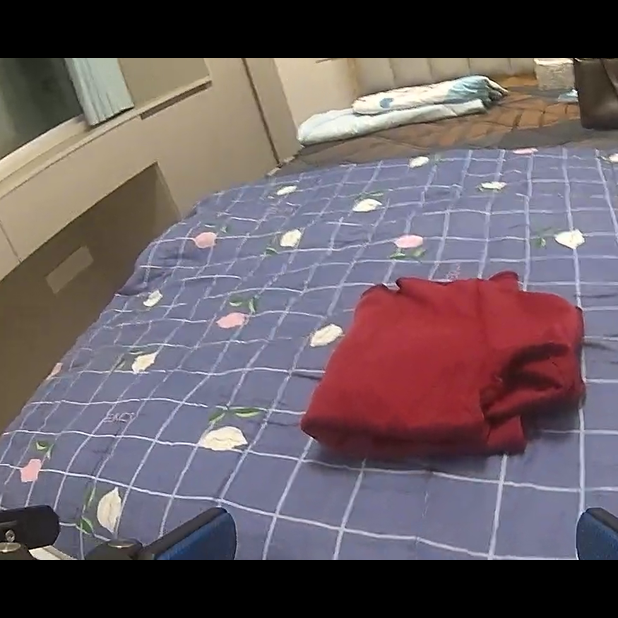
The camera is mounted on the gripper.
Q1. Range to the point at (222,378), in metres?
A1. 0.699 meters

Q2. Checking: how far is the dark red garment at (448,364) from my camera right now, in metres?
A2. 0.494 meters

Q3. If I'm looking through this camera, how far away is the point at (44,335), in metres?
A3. 1.944 meters

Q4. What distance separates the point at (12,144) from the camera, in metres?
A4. 2.105 meters

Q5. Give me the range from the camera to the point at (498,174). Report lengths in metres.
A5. 0.966 meters

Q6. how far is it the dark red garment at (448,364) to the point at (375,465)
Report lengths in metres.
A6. 0.121 meters

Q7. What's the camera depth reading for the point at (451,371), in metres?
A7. 0.481 meters

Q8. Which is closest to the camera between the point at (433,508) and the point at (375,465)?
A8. the point at (433,508)

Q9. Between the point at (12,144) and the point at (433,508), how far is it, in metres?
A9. 2.464 meters

